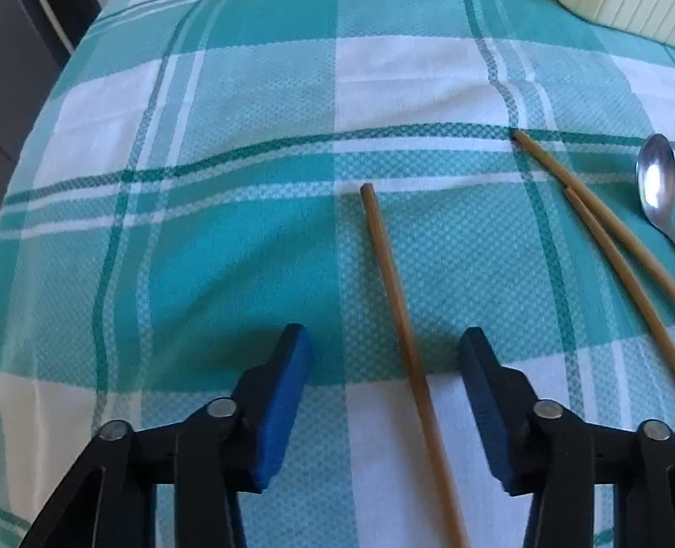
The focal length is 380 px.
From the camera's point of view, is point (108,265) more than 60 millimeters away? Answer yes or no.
Yes
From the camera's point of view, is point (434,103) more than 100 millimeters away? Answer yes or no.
Yes
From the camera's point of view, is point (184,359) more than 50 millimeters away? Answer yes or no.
Yes
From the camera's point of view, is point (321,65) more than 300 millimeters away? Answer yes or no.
No
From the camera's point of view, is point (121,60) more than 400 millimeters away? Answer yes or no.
No
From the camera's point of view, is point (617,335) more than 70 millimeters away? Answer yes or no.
Yes
